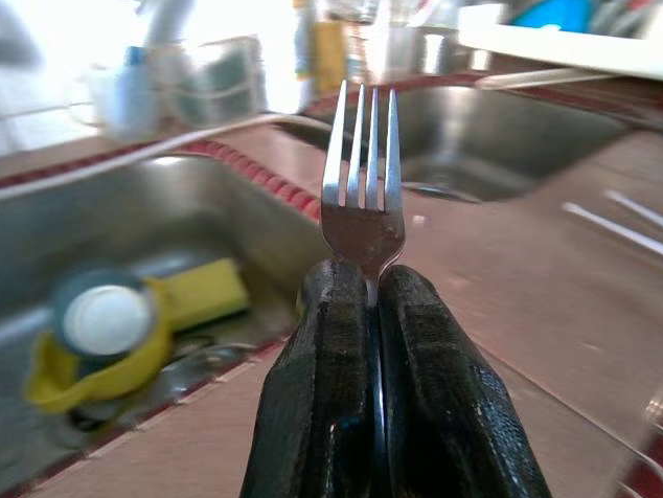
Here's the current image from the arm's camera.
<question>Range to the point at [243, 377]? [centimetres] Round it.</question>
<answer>21 cm.</answer>
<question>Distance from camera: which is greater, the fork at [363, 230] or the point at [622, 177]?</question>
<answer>The point at [622, 177].</answer>
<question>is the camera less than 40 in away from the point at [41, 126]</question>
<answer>Yes.</answer>
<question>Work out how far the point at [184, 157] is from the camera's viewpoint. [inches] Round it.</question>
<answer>19 in.</answer>
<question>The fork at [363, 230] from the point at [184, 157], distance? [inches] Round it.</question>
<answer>16 in.</answer>
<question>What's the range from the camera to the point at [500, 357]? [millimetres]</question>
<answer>215 mm.</answer>
